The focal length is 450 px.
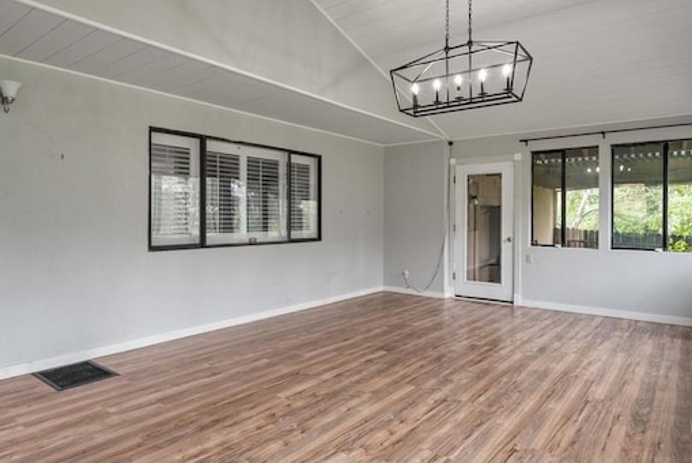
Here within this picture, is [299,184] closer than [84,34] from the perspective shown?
No

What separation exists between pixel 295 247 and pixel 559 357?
347cm

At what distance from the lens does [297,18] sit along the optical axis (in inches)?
174

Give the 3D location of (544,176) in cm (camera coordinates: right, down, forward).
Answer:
(281, -78, 612)

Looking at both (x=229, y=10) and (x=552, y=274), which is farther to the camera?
(x=552, y=274)

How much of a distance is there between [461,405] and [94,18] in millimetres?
3599

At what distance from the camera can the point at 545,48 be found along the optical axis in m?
4.54

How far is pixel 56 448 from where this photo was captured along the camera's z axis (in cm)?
265

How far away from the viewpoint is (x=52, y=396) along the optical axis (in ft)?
11.1

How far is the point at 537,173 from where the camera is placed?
20.3 feet

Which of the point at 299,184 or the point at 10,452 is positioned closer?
the point at 10,452

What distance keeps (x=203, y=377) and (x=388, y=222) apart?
4543mm

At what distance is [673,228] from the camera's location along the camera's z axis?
5206 millimetres

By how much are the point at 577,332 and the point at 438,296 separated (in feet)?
7.83

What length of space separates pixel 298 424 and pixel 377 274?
4.79 metres

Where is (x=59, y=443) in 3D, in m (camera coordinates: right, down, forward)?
(-1.65, 1.21, 2.71)

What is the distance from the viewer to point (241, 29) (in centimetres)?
386

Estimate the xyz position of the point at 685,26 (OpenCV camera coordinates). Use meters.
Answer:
(3.09, -1.86, 3.82)

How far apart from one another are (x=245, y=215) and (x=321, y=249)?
1.42 m

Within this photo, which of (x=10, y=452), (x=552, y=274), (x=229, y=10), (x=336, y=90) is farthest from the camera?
(x=552, y=274)

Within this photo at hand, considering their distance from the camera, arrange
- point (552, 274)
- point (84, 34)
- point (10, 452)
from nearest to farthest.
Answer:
point (10, 452) → point (84, 34) → point (552, 274)

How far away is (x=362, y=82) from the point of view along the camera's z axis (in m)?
5.25

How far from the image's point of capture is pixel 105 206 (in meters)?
4.23
